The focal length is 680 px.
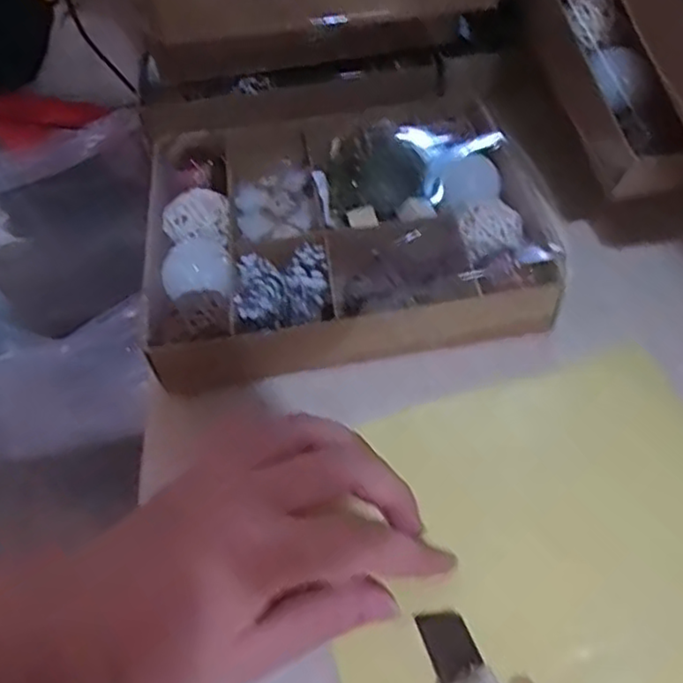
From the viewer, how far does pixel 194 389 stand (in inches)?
13.49

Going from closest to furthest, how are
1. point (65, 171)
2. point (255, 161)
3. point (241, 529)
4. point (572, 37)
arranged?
point (241, 529) < point (572, 37) < point (255, 161) < point (65, 171)

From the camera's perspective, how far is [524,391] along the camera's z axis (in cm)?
33.4

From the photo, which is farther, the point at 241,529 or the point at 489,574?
the point at 489,574

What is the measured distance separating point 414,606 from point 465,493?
5.4 centimetres

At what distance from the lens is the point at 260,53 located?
42.0 centimetres

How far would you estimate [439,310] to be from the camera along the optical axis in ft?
1.09

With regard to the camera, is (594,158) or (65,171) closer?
(594,158)

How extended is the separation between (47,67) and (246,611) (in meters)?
0.93

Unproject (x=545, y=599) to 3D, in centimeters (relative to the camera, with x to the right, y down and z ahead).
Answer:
(8.4, 10.4, 29.0)

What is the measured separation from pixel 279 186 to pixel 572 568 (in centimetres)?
27.7

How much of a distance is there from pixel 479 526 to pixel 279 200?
0.23 meters

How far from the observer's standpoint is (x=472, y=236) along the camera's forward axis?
1.166ft

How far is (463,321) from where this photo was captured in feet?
1.10

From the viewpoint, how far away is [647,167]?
32.4 cm

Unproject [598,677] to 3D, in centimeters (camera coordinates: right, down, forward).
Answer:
(9.9, 12.7, 27.4)

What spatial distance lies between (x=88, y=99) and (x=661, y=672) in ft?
3.39

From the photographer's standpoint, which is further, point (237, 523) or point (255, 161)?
point (255, 161)

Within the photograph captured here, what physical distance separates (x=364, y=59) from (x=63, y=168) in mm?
615

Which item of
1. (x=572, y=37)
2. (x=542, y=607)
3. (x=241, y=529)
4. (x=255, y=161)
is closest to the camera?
(x=241, y=529)

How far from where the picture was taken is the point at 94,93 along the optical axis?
1.01 m

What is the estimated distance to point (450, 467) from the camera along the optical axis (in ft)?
1.04

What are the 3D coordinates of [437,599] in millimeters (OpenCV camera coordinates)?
(39, 103, 289)
